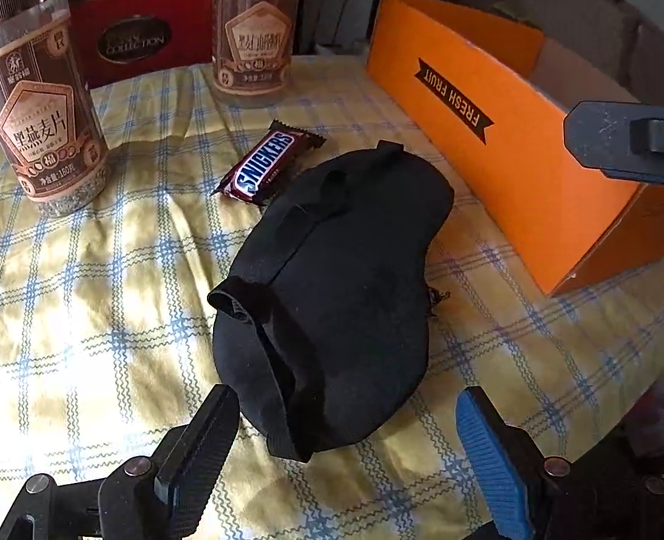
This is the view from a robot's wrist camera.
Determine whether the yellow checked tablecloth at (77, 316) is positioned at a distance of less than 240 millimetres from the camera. Yes
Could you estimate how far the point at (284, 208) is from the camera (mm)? 186
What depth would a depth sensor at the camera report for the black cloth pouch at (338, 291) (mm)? 153
